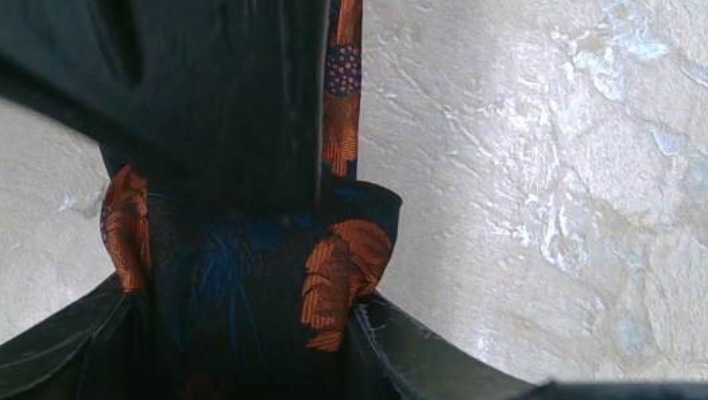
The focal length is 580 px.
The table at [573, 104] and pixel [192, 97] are 12.3 cm apart.
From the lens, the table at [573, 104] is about 16.6 cm away.
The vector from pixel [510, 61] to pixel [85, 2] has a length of 12.7 cm.
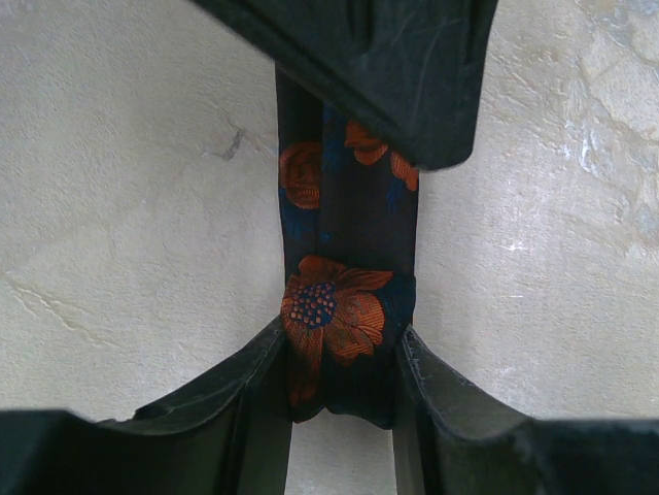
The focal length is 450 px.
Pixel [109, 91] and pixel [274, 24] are 11.5 cm apart.
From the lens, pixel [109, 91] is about 16.2 cm away.
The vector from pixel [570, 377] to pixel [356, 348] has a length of 8.7 cm.
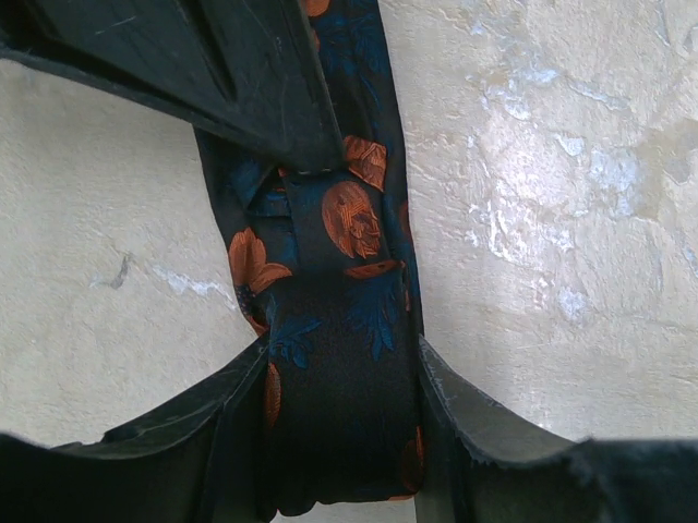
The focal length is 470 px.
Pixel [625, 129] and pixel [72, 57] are 16.4 cm apart.
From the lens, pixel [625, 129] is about 15.5 cm away.
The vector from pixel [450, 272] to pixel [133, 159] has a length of 11.3 cm.
